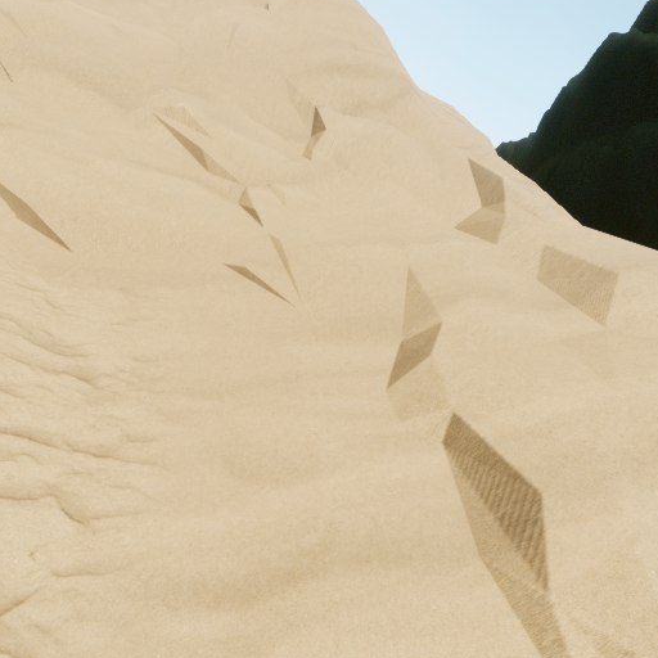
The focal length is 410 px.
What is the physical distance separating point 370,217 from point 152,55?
139 inches

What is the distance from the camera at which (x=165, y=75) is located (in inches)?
179

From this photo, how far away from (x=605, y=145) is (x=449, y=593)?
11913 mm

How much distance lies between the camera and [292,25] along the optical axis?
5.24 m

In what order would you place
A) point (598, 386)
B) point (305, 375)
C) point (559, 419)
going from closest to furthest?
point (559, 419) → point (598, 386) → point (305, 375)

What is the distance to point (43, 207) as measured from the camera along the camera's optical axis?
133 inches

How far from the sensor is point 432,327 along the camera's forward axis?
10.6ft

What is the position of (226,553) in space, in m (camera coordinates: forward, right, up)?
(2.14, -0.52, -1.13)

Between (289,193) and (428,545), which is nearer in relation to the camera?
(428,545)

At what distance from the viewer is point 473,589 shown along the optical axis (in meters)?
1.92

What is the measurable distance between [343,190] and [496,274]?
1881 mm

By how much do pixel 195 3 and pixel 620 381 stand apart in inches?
278

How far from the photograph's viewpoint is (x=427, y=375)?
2835 millimetres

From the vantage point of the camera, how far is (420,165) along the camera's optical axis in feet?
14.5

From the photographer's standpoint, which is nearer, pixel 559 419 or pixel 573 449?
pixel 573 449

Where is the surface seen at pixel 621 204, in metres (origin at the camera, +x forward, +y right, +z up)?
(9.95, 7.14, 3.06)

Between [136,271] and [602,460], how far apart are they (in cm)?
354

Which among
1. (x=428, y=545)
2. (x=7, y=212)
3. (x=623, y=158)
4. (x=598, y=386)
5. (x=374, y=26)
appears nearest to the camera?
(x=428, y=545)

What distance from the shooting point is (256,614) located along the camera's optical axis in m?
1.88

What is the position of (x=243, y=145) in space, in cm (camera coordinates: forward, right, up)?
(435, -92, 199)

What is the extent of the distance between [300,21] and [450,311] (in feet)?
15.1

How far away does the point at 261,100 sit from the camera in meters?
4.93
